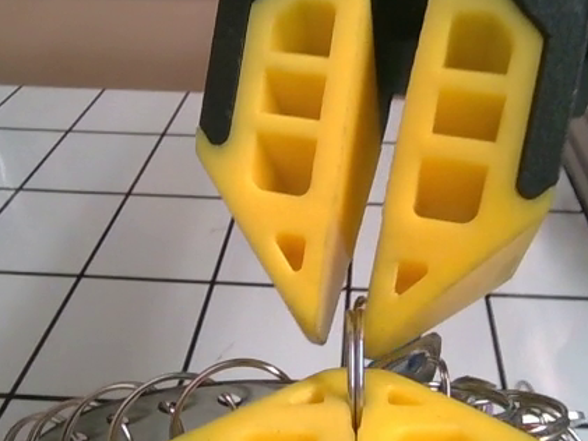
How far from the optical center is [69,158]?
1.817ft

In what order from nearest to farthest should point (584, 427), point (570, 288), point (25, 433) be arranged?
1. point (584, 427)
2. point (25, 433)
3. point (570, 288)

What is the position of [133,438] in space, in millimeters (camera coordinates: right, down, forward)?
(-86, 118, 312)

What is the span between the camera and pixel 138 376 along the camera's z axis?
359mm

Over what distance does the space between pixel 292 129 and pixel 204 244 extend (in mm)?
364

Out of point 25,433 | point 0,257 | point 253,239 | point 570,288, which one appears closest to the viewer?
point 253,239

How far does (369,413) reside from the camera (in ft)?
0.247

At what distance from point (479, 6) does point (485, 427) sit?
64mm

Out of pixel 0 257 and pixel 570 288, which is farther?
pixel 0 257

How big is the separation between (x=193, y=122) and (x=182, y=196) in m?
0.130

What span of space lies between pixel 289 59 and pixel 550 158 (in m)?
0.046

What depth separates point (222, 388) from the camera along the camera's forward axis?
333 mm

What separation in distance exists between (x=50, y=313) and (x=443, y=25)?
382mm

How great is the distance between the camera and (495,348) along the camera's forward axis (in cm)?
35.6

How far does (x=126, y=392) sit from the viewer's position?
0.352 metres

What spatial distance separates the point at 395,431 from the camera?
0.234 ft

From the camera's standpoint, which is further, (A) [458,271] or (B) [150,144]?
(B) [150,144]

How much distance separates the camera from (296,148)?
0.313 feet

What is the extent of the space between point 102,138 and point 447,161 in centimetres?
54.4

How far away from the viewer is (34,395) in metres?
0.354

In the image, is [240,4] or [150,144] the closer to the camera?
[240,4]

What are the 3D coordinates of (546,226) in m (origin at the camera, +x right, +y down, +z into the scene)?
(0.211, 0.005, 0.443)

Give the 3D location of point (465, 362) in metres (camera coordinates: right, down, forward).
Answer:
(0.111, 0.091, 0.349)
